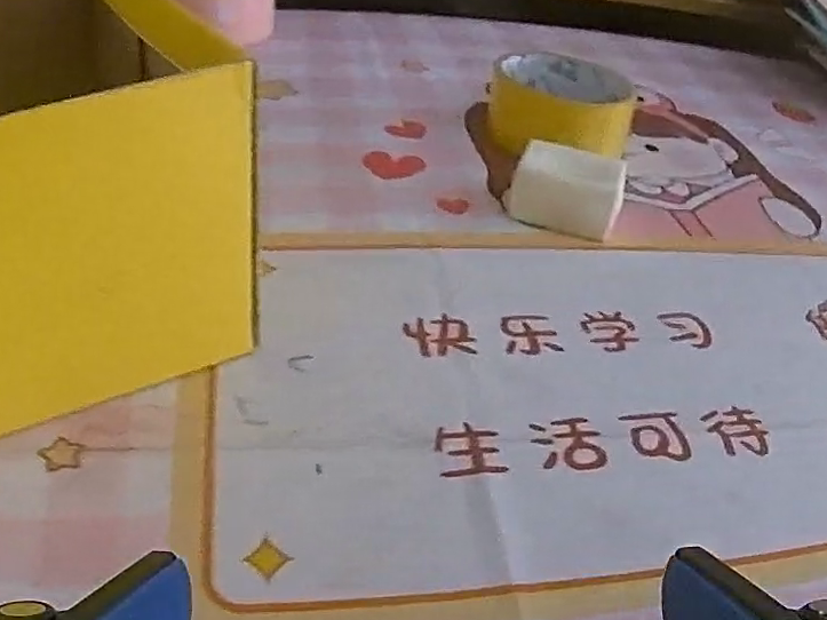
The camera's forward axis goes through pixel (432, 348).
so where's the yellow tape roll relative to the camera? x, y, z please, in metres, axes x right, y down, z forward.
(0.071, -0.138, 0.447)
